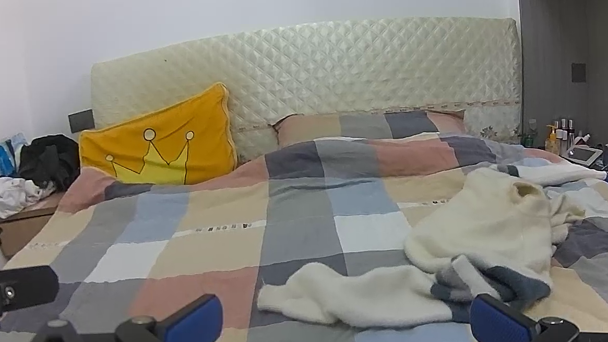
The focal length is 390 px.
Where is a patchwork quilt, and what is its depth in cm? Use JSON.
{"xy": [127, 250], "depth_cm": 81.2}
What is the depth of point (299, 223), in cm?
90.2
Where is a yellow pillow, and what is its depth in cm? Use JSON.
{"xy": [182, 142], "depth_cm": 127.0}
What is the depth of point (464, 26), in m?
1.399
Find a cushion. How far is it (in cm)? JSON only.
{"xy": [400, 123], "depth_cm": 136.2}
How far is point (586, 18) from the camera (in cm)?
140.6
